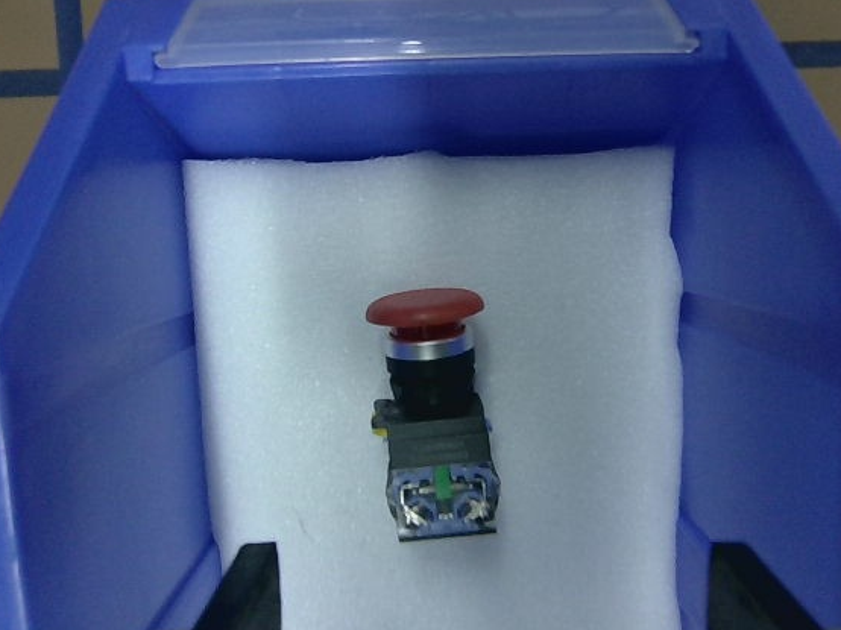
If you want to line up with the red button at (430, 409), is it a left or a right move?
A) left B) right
A
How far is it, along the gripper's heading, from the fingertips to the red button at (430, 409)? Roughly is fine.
3 inches
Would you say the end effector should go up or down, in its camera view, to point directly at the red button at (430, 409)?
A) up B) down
A
